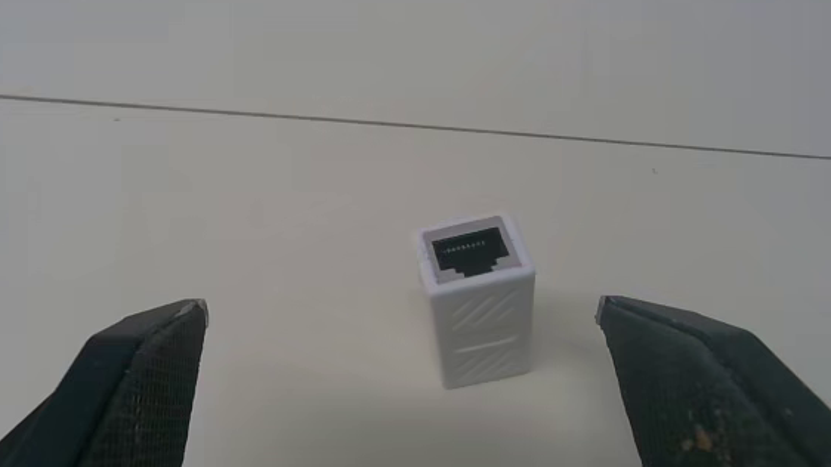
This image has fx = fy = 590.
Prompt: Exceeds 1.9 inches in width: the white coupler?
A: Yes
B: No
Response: B: No

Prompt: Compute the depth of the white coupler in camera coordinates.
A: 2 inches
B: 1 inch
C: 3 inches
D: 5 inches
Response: D: 5 inches

